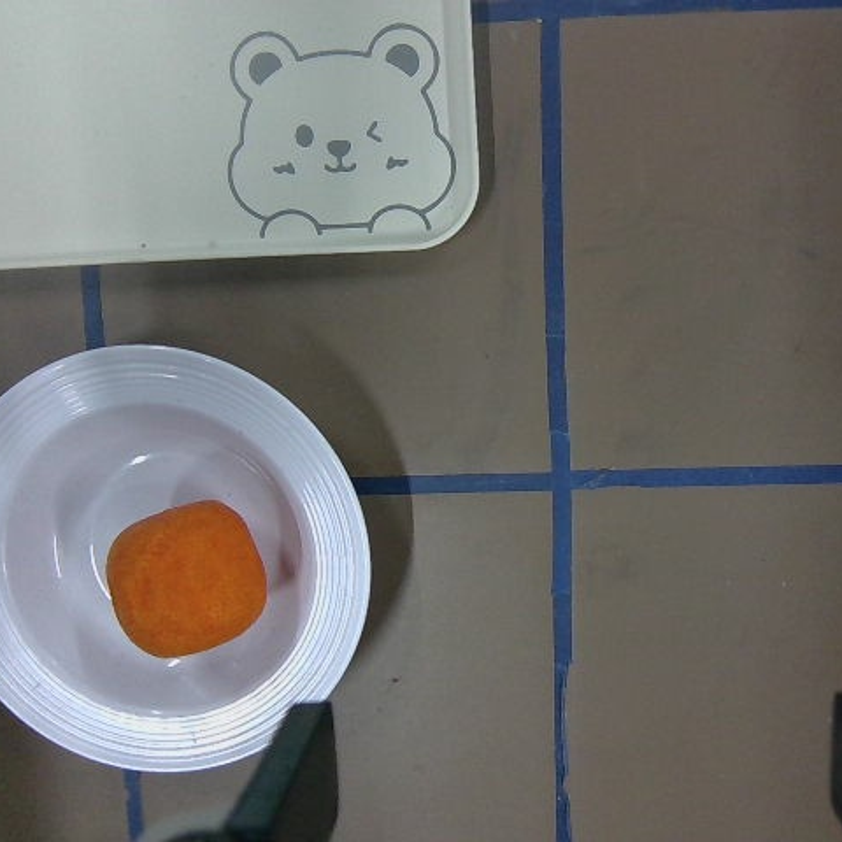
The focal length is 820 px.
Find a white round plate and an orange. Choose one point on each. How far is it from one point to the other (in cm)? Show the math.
White round plate: pixel (121, 434), depth ≈ 41.8 cm
Orange: pixel (188, 586), depth ≈ 37.5 cm
Gap in the image plane ≈ 8.7 cm
Depth gap = 41.8 - 37.5 = 4.3 cm
Distance = √(gap in the image plane² + depth gap²) = √(8.7² + 4.3²) = 9.7 cm
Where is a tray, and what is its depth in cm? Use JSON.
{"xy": [141, 130], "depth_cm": 41.4}
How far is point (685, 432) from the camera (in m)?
0.427
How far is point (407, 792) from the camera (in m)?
0.458
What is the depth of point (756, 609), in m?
0.439
